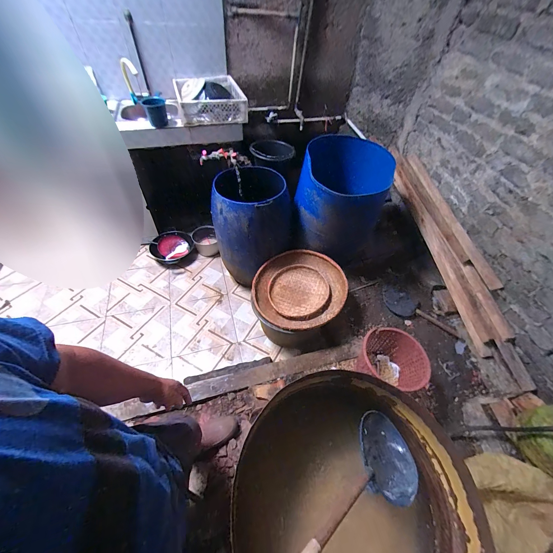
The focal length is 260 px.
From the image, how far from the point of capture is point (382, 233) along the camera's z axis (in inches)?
82.71

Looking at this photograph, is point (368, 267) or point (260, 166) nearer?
point (260, 166)

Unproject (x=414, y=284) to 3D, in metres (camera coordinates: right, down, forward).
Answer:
(0.944, 0.053, 1.749)

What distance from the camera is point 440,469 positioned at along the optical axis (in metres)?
0.713

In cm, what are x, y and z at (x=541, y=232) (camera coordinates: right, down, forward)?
(121.5, -20.0, 117.0)

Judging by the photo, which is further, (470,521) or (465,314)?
(465,314)

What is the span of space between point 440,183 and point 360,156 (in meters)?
0.578

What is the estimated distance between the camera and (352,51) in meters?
1.861

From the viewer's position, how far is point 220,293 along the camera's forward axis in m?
1.883

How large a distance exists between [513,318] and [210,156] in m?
1.968

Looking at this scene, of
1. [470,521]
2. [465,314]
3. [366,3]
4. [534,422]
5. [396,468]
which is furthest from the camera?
[366,3]

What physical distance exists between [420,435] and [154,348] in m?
1.420

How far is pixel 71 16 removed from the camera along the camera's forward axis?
1.297m

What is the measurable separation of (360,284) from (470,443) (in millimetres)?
976

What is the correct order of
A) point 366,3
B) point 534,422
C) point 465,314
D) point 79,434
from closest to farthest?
point 79,434
point 534,422
point 465,314
point 366,3

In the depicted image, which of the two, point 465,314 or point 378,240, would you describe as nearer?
point 465,314

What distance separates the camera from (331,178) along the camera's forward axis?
1646 mm

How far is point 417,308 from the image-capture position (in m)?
1.634

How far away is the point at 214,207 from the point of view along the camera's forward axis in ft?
4.678

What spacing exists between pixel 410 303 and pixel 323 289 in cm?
61.0

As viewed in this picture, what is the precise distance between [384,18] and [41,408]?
2444 mm

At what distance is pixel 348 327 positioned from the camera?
161.1cm

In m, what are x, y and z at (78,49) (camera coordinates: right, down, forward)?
(-1.105, -1.269, 1.424)
